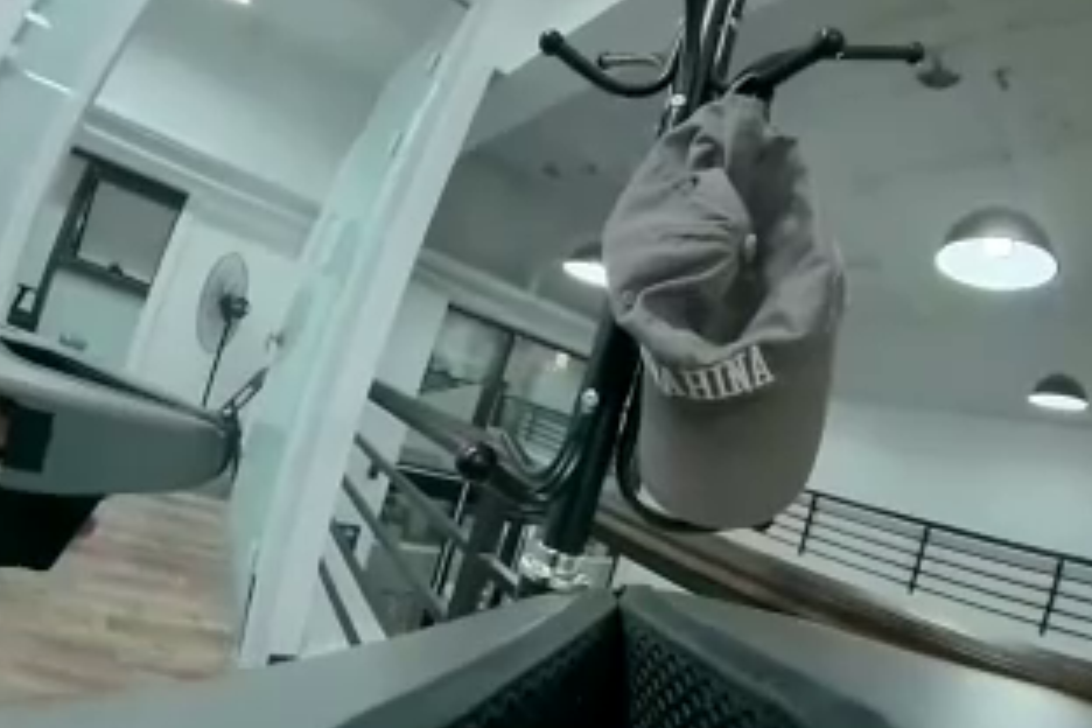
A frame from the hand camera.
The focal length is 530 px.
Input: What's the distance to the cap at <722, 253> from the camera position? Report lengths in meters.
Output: 0.273 m
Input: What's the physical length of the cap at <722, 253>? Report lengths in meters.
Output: 0.249 m
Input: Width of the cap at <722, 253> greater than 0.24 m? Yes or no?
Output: no
